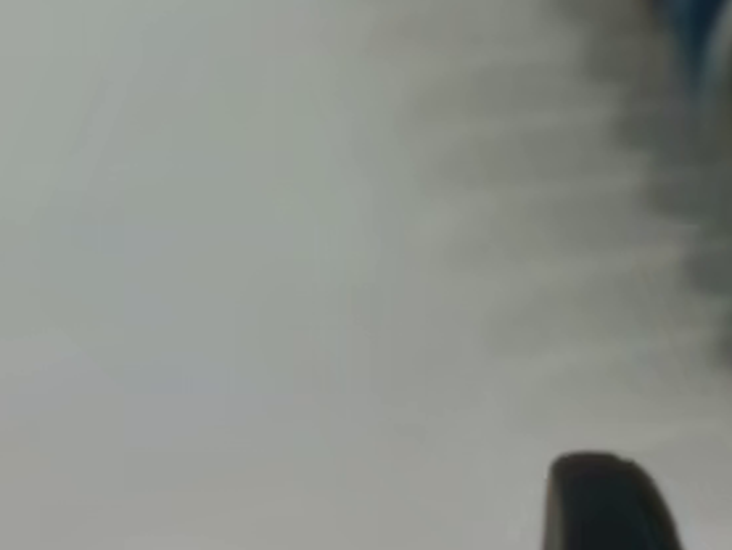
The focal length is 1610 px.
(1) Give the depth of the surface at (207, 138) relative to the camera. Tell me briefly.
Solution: About 52 cm.
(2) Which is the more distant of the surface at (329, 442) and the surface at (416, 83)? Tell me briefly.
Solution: The more distant is the surface at (416, 83).
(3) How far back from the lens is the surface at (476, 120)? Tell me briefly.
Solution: 51 cm or so.
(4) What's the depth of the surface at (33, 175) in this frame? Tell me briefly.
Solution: 52 cm, roughly.
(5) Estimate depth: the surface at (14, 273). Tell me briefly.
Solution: 51 cm or so.
